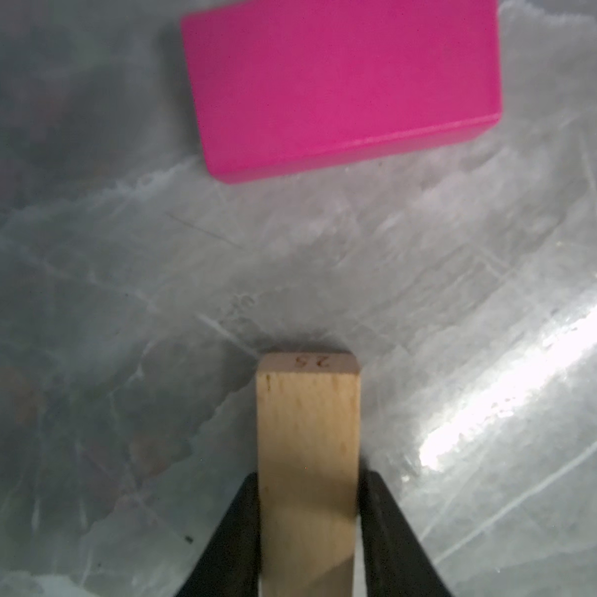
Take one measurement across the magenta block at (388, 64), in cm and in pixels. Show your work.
Actual span ~ 5.9 cm
Endpoints: (193, 100), (499, 45)
Span in the image = sqrt((499 - 193)**2 + (100 - 45)**2) = 311 px
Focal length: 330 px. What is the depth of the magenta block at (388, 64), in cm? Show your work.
Distance from the camera = focal length * actual span / span in the image = 330 * 5.9 / 311 = 6.3 cm
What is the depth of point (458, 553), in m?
0.097
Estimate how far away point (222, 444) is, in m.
0.095
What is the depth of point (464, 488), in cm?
9.4
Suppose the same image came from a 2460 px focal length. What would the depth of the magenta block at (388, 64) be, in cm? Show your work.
Distance from the camera = focal length * actual span / span in the image = 2460 * 5.9 / 311 = 46.7 cm
